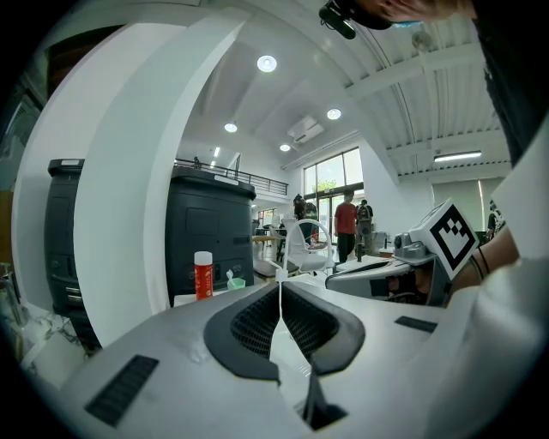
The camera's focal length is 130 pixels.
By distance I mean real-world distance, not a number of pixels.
1. Straight-line distance, the spot at pixel 348,111 to the spot at pixel 315,198?
About 16.3 feet.
2. Which one is closer to the lens, the spot at pixel 237,237 or the spot at pixel 267,197, in this image?
The spot at pixel 237,237.
3. how far away is the spot at pixel 315,198 from the camera in this shot
About 20.5 feet.
